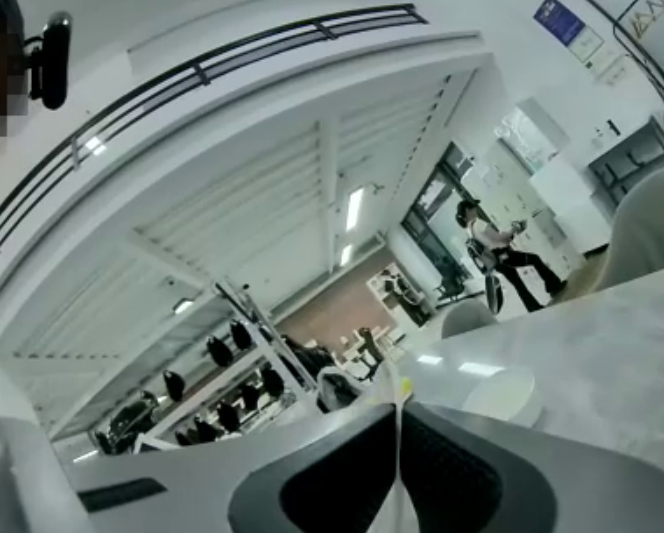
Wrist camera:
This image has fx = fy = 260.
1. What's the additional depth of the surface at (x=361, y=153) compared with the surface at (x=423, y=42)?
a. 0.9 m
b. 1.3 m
b
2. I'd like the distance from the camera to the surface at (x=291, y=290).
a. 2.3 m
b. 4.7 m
b
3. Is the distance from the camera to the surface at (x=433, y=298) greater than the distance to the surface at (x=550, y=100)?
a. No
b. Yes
b
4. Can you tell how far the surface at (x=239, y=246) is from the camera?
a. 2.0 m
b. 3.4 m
b
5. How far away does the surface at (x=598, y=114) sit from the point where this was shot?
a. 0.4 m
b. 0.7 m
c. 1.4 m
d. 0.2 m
c
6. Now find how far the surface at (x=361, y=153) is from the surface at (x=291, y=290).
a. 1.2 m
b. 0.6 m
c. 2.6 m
c
